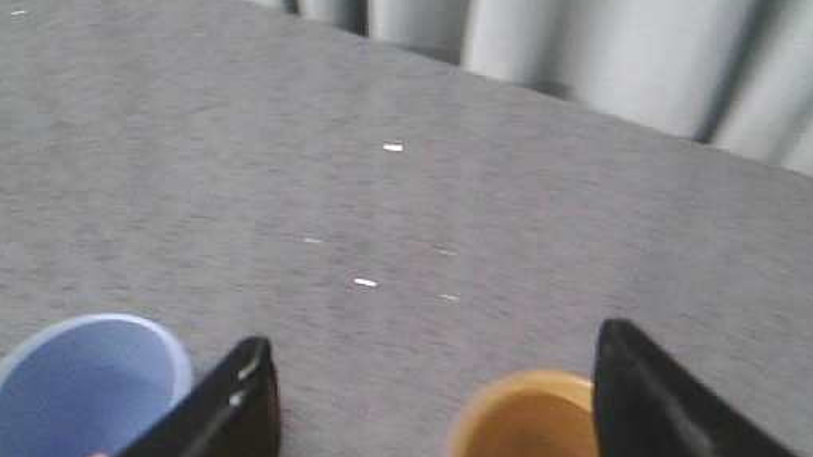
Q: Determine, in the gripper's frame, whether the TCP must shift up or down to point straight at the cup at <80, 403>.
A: down
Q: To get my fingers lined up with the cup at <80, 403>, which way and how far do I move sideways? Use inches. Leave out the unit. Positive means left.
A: +6.4
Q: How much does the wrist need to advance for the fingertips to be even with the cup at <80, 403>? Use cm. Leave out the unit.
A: 20.3
